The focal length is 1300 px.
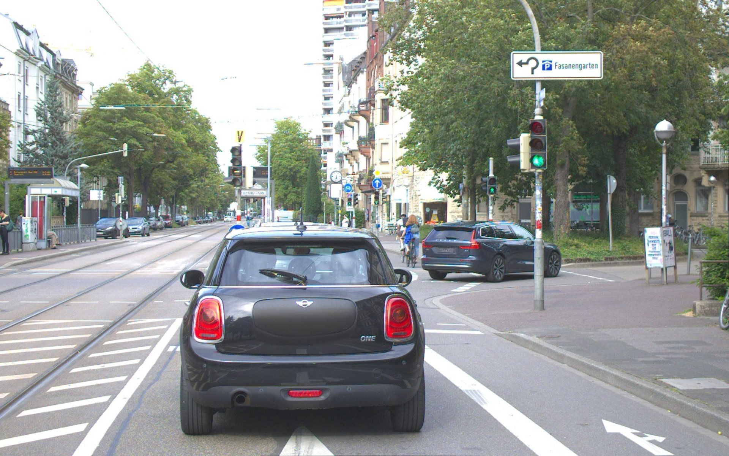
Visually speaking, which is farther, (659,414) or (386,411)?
(659,414)

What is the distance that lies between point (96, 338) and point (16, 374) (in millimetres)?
3712

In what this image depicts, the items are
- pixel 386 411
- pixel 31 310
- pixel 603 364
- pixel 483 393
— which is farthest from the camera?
pixel 31 310

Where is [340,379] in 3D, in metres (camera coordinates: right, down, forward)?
(-0.13, 0.99, 8.28)

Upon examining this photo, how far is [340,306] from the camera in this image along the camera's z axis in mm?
8359

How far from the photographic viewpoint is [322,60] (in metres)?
56.0

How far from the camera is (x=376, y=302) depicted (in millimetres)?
8497

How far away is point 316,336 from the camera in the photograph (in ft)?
27.5

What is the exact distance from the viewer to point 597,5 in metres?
42.5

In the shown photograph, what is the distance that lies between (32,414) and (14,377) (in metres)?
2.39

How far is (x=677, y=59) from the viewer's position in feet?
146

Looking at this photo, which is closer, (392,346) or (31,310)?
(392,346)

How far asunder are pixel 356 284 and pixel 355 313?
0.50 metres

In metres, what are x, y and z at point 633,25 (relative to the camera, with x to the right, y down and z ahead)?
(8.44, -6.11, 40.53)

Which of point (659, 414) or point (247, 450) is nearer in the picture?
point (247, 450)

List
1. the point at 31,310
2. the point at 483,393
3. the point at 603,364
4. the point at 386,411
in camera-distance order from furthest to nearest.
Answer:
1. the point at 31,310
2. the point at 603,364
3. the point at 483,393
4. the point at 386,411

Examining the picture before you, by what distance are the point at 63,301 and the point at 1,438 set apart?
47.7 feet

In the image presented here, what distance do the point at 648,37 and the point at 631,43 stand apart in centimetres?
215

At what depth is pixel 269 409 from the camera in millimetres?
8264

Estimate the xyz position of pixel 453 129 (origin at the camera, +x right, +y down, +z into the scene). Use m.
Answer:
(3.67, -3.72, 51.97)

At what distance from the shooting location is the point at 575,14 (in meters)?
43.2

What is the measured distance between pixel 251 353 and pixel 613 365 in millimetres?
5817

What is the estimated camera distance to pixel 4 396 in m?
11.2
